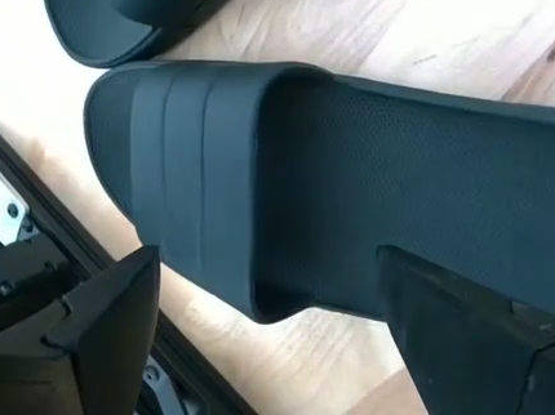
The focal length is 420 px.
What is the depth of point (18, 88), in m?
0.27
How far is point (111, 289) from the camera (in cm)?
7.8
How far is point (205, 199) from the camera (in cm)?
14.1
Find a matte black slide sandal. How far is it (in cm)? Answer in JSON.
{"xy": [289, 170], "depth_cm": 15.2}
